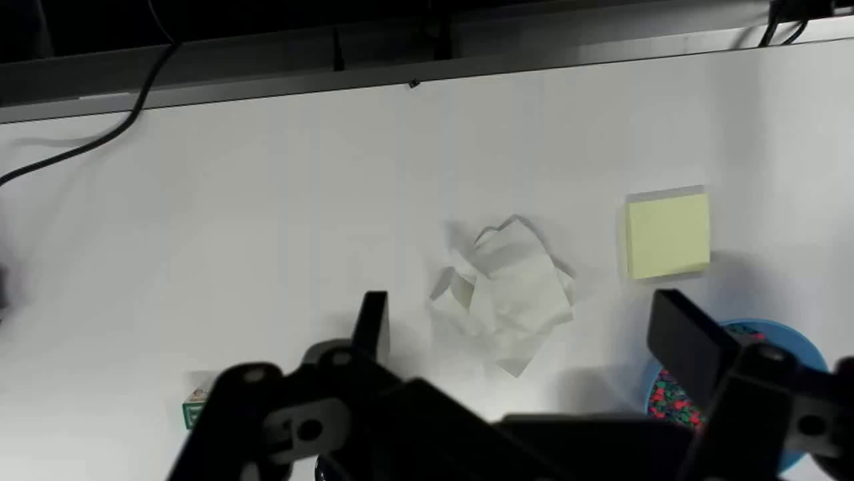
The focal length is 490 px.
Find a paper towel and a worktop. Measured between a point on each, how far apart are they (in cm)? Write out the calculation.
Paper towel: pixel (517, 287), depth ≈ 50.8 cm
Worktop: pixel (267, 200), depth ≈ 49.5 cm
Offset across the image ≈ 27.0 cm
Depth offset = 50.8 - 49.5 = 1.3 cm
Straight-line distance = √(offset across the image² + depth offset²) = √(27.0² + 1.3²) = 27.0 cm
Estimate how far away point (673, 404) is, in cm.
49.6
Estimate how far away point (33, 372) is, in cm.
53.9
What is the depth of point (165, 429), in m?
0.553
